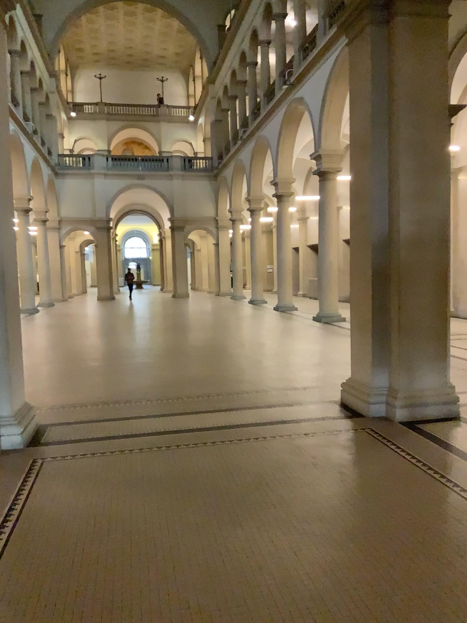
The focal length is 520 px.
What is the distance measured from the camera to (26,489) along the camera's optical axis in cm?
365

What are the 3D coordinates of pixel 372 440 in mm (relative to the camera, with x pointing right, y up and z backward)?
(1220, -1187, -4523)

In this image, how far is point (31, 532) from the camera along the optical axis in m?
3.07

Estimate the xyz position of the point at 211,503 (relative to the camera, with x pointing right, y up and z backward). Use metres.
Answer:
(-0.14, -1.31, -3.41)

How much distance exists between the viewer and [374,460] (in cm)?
408

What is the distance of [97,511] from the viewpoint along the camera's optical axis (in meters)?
3.34

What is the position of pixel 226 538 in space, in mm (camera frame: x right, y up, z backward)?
(-36, -1338, -2971)

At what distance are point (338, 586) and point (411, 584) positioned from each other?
0.35 m

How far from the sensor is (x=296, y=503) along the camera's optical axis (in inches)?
133

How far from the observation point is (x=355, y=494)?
137 inches

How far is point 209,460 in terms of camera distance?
420 centimetres

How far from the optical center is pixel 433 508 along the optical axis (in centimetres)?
326

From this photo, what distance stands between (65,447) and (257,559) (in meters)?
2.33

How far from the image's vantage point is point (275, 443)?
179 inches
